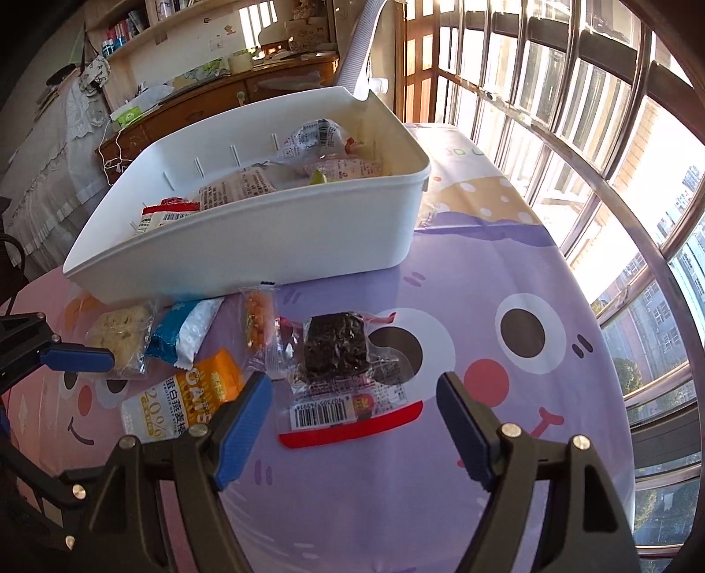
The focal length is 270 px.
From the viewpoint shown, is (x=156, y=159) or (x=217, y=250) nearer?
(x=217, y=250)

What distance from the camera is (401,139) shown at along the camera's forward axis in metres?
0.173

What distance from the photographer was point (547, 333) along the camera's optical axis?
0.168 meters

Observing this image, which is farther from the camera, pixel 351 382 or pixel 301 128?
pixel 301 128

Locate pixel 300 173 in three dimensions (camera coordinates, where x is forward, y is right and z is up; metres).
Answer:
(0.268, -0.059, 0.144)

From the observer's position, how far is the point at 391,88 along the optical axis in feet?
2.127

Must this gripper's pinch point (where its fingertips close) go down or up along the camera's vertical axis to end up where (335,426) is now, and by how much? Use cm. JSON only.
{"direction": "down", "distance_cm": 3.7}

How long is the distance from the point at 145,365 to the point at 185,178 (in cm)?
30.2

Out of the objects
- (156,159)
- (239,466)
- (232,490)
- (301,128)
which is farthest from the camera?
(156,159)

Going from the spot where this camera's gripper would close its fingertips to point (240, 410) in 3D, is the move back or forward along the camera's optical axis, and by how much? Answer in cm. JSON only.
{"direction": "back", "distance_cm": 4.4}

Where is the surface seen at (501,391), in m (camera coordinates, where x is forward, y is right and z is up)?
(0.151, 0.097, -0.058)

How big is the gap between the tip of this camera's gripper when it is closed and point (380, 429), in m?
0.043

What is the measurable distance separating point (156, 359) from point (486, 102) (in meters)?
0.656

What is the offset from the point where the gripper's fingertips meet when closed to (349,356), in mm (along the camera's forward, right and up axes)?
(26, -4, 5)

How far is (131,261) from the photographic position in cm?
14.0

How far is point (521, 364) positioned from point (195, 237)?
0.754 ft

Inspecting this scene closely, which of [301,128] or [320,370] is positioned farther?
[301,128]

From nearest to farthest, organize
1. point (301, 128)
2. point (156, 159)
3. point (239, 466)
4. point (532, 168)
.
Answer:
point (239, 466) < point (301, 128) < point (156, 159) < point (532, 168)

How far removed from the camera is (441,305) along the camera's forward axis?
188 mm

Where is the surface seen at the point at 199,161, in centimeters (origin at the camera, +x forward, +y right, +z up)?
(30.1, -22.1, 20.5)

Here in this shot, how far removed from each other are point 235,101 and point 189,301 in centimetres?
99.0

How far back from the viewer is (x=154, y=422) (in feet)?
0.439

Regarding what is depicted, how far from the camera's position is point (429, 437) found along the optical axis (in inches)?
5.59

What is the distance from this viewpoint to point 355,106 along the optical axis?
0.276 m

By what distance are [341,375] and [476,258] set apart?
0.483ft

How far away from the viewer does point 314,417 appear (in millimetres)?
153

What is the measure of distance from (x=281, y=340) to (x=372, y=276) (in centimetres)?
8.4
